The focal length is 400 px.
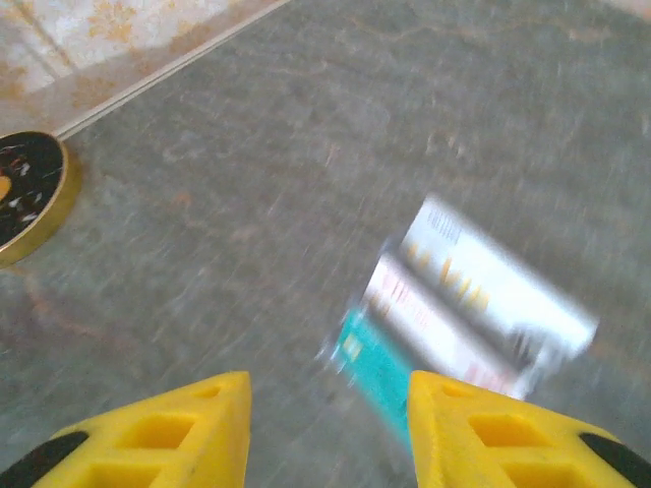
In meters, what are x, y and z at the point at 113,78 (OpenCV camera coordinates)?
(-0.274, -0.205, 0.499)

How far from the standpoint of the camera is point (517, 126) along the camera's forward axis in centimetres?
32.6

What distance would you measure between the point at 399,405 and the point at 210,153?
0.28m

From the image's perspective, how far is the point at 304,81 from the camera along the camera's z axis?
0.40 metres

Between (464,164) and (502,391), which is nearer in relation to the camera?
(502,391)

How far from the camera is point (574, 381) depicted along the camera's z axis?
236mm

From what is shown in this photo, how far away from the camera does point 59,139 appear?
0.40 metres

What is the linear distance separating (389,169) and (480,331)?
187mm

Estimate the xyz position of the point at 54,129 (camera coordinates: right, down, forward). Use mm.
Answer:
(-319, -129, 456)

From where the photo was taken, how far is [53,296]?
0.34m

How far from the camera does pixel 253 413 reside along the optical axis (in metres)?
0.26

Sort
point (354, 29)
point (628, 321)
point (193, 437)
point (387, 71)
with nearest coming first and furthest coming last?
point (193, 437) → point (628, 321) → point (387, 71) → point (354, 29)

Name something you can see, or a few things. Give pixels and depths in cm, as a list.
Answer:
- teal card (376, 371): 21.0 cm

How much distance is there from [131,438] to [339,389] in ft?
0.68

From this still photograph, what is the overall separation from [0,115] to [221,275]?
1.204ft

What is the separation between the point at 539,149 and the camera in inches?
12.30

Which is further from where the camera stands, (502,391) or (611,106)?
(611,106)

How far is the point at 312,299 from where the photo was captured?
0.956 feet
